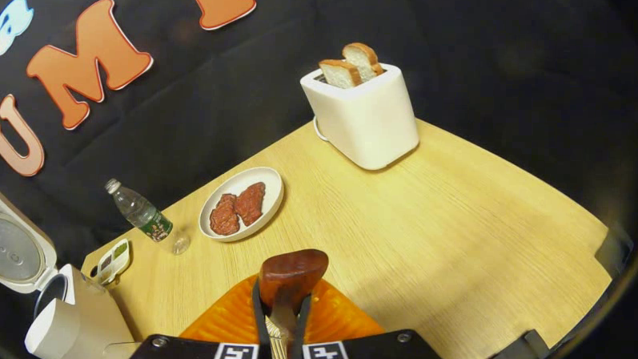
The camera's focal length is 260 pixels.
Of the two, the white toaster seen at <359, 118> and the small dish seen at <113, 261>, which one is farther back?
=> small dish
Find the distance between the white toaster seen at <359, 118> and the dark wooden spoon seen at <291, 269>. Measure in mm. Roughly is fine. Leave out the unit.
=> 285
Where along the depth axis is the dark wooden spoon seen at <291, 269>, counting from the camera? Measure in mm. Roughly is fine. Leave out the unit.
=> 102
